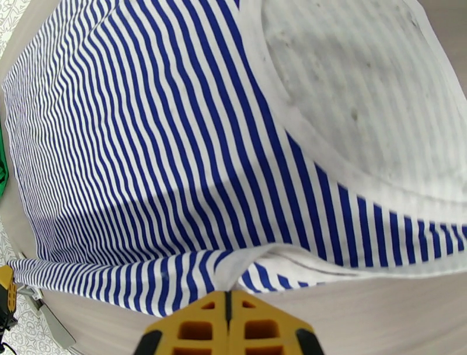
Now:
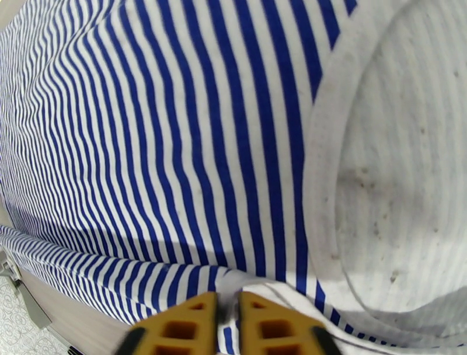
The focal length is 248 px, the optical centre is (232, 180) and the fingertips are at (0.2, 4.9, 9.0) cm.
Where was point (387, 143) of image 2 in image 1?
[289, 9]
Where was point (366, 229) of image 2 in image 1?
[306, 76]
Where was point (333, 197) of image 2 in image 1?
[269, 57]
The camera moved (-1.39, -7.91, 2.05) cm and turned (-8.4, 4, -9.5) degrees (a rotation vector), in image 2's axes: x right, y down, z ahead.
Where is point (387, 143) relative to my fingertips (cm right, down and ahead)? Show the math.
In image 1: (289, 9)
Lens distortion: too large to triangulate
Estimated depth: about 7.1 cm
Right of the camera: about 5.3 cm
Down from the camera: about -1.3 cm
From the fingertips = (right, down, depth) - fingertips = (5.3, -1.3, 7.1) - (0.2, 4.9, 9.0) = (5.1, -6.2, -1.9) cm
Would closing now pinch that exact spot? no
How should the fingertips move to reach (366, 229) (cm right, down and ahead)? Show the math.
In image 1: (306, 76)
Lens distortion: too large to triangulate
Estimated depth: about 8.2 cm
Right of the camera: about 5.1 cm
Down from the camera: about 1.9 cm
From the fingertips = (right, down, depth) - fingertips = (5.1, 1.9, 8.2) - (0.2, 4.9, 9.0) = (4.9, -3.0, -0.8) cm
Would closing now pinch that exact spot? no
